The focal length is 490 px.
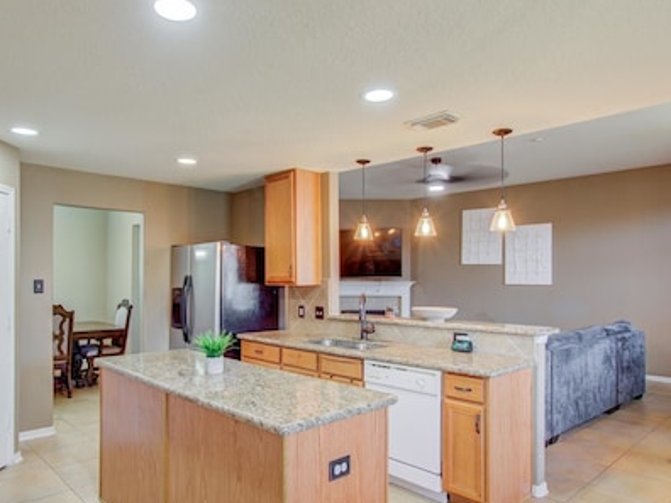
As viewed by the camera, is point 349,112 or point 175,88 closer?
point 175,88

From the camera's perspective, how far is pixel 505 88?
2.71 metres

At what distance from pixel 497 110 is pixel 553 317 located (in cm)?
508

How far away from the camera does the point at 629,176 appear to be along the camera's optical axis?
677cm

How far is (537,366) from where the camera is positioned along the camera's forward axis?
328 cm

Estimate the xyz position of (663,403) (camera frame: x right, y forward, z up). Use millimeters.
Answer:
(3538, 5597, -1673)

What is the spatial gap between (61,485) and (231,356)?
1905 millimetres

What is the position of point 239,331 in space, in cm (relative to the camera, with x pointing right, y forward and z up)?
(-97, 473, -79)

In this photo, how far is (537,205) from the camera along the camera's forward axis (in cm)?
748

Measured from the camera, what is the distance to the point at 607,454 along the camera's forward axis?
402 centimetres

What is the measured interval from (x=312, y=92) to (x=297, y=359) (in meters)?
2.16

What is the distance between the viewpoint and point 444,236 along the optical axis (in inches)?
334

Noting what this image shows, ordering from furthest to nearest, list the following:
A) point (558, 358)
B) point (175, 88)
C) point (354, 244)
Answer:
1. point (354, 244)
2. point (558, 358)
3. point (175, 88)

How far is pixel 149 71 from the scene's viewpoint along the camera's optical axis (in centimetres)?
233

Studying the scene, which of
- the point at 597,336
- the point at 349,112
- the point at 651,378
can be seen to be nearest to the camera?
the point at 349,112

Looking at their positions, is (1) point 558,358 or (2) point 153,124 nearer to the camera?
(2) point 153,124

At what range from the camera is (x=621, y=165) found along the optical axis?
6435 millimetres

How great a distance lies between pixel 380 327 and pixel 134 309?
3559 millimetres

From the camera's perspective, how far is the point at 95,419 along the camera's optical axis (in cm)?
454

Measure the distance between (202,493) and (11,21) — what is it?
2.08 m

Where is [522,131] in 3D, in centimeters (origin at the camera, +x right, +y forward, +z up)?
(128, 354, 83)

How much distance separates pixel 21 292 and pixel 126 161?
1.47m

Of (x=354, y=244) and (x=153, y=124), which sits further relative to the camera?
(x=354, y=244)
